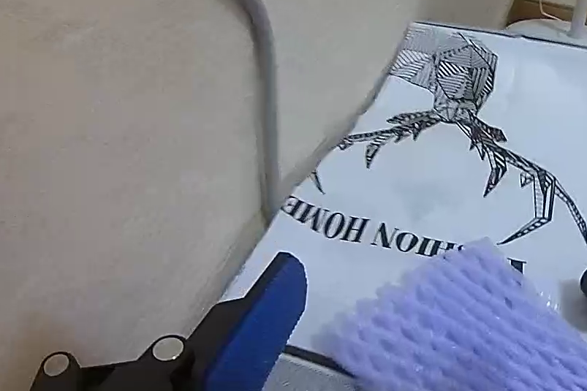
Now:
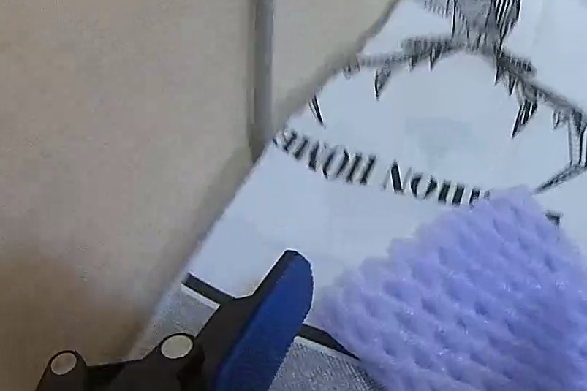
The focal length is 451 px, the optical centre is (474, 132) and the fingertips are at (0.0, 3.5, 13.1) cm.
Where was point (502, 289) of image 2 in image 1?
[468, 321]
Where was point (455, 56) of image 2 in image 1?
[436, 128]
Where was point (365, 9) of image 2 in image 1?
[356, 87]
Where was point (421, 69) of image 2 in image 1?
[406, 141]
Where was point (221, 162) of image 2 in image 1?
[236, 228]
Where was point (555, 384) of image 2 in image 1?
out of view
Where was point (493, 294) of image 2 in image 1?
[461, 324]
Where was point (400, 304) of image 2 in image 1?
[386, 333]
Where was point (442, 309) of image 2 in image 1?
[419, 336]
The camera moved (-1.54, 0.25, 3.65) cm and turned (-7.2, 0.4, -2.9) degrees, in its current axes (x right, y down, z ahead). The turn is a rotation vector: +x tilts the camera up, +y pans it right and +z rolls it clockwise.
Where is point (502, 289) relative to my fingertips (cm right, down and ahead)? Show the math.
In image 1: (468, 321)
Lens distortion: large, but it mostly cancels out here
With the camera's turn undone = (468, 321) rotated by (7.2, -0.4, 2.9) degrees = (457, 257)
Shift in x = 457 - 502 = -45 px
Pixels from centre = 457 - 474 = -17 px
Depth = (focal length * move right - pixels from centre * move ahead) / shift = (451 * (-1.54) - (-17) * 3.65) / (-45) = (-694.54 - (-62.05)) / (-45) = -632.49 / (-45) = 14.1 cm
Right of the camera ~ 0.9 cm
Down from the camera ~ 5.1 cm
Offset = (right, down, depth) - fingertips = (0.9, 5.1, 14.1) - (0.0, 3.5, 13.1) = (0.9, 1.6, 1.0) cm
Between the fingers? no
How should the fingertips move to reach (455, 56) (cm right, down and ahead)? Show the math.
In image 1: (436, 128)
Lens distortion: small
With the camera's turn undone = (436, 128) rotated by (7.2, -0.4, 2.9) degrees = (434, 69)
Shift in x = 434 - 455 = -21 px
Pixels from centre = 434 - 474 = -40 px
Depth = (focal length * move right - pixels from centre * move ahead) / shift = (451 * (-1.54) - (-40) * 3.65) / (-21) = (-694.54 - (-146)) / (-21) = -548.54 / (-21) = 26.1 cm
Right of the camera = (x - centre x) * depth / focal length = (455 - 474) * 26.1 / 451 = -1.1 cm
Down from the camera = (y - centre y) * depth / focal length = (56 - 132) * 26.1 / 451 = -4.4 cm
Offset = (right, down, depth) - fingertips = (-1.1, -4.4, 26.1) - (0.0, 3.5, 13.1) = (-1.1, -7.9, 13.0) cm
Between the fingers? no
